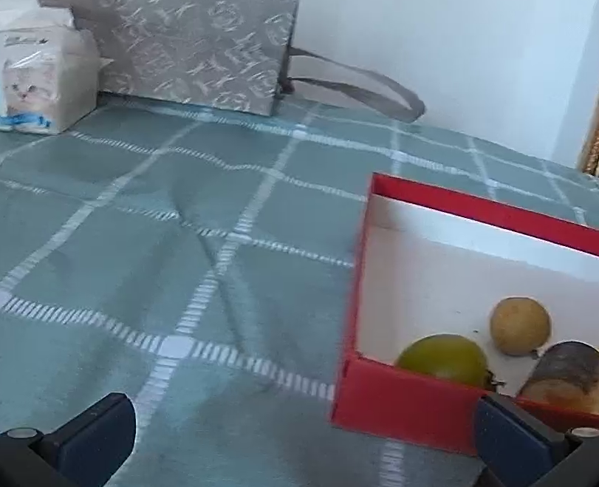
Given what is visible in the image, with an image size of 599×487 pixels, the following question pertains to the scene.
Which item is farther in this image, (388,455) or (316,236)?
(316,236)

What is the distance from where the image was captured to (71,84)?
1.321ft

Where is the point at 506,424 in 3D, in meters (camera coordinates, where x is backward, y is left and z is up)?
(-0.116, -0.047, -0.041)

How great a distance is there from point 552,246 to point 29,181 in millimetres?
340

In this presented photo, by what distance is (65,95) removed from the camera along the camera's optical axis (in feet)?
1.293

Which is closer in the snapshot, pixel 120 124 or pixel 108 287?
pixel 108 287

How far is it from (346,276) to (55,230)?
0.158 m

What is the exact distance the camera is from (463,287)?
0.978ft

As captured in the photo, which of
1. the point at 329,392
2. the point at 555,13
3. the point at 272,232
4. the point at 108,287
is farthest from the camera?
the point at 555,13

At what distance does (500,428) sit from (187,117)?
0.428m

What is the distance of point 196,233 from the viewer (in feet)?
0.978

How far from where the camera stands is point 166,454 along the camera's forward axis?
16.6 cm

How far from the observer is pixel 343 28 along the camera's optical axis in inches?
29.66

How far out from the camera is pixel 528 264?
0.339 m

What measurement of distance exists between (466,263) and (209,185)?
0.172m

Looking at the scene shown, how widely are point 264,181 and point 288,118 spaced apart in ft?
0.543

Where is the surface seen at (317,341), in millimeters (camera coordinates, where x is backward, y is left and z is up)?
(-236, -8, -42)

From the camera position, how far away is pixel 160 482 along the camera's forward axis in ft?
0.512

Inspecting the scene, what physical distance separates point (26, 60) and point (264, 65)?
21.9 centimetres

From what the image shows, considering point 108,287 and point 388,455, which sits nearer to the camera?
point 388,455

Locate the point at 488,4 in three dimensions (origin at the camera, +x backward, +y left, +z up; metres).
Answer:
(-0.712, -0.270, 0.346)

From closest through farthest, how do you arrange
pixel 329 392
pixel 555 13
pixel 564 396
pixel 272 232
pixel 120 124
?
1. pixel 564 396
2. pixel 329 392
3. pixel 272 232
4. pixel 120 124
5. pixel 555 13

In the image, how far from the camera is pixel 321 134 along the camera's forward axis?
50.4 centimetres
